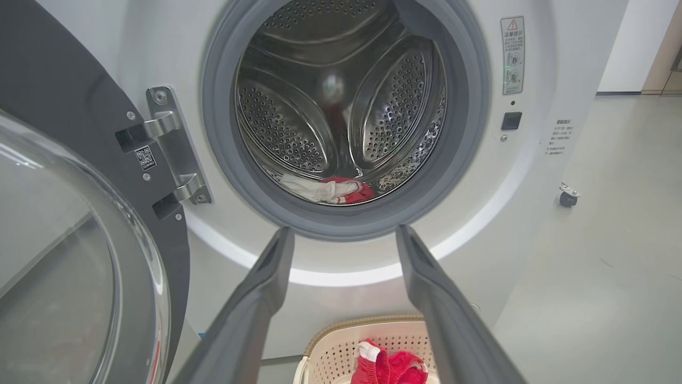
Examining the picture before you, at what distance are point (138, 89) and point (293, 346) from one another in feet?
1.467

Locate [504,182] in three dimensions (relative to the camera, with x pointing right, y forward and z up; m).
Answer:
(0.215, 0.335, 0.007)

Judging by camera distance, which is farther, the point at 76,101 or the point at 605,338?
the point at 605,338

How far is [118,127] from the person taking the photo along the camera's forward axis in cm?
20.0

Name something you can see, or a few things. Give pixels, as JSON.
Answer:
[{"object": "steel drum", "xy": [341, 106]}]

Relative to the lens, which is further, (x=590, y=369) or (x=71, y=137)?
(x=590, y=369)

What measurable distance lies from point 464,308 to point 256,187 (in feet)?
0.940

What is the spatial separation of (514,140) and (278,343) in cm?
47.7

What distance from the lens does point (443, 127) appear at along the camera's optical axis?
0.332 m

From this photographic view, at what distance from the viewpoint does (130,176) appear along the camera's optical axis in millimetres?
211

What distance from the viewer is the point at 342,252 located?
0.380 m

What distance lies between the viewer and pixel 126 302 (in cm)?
19.7

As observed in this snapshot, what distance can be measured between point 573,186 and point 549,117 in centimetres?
100.5

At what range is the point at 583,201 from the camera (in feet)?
3.007

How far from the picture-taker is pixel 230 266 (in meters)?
0.351

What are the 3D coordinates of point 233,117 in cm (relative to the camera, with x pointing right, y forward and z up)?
(-11.1, 27.7, 7.4)

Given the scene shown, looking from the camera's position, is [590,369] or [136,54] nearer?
[136,54]

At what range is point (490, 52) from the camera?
10.24 inches
